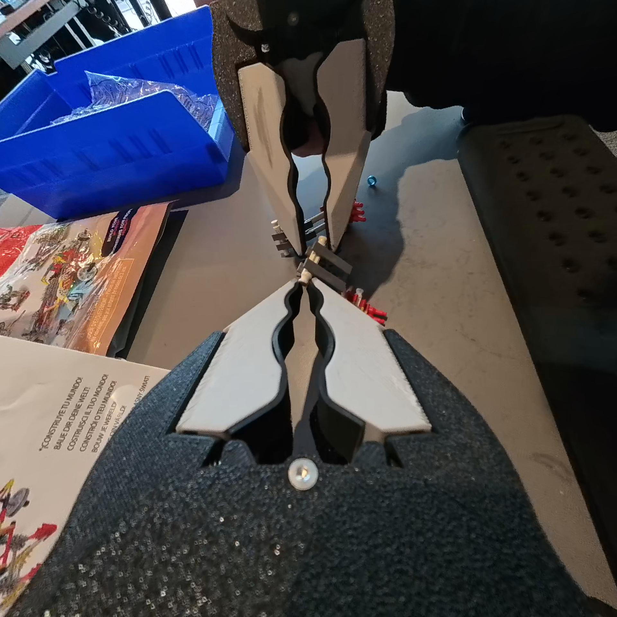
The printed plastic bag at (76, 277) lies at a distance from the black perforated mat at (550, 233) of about 437 mm.
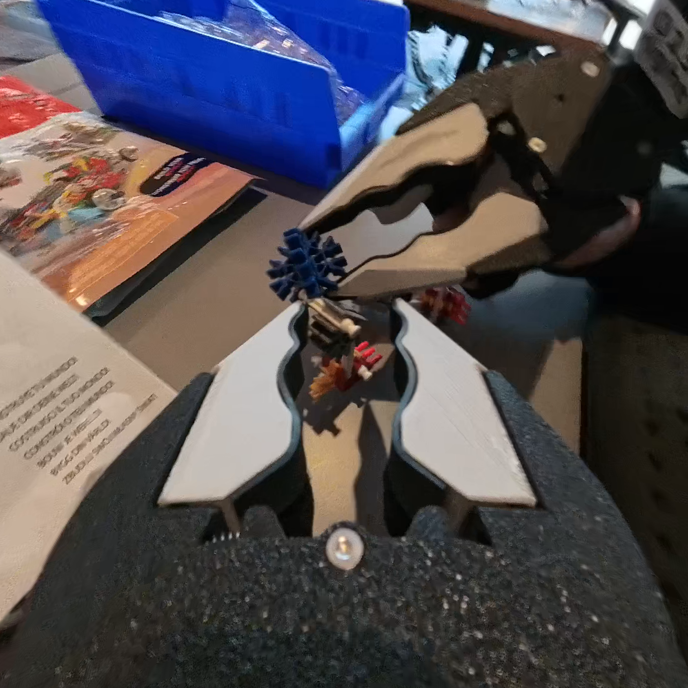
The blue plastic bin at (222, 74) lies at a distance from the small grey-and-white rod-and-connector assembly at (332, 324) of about 262 mm.
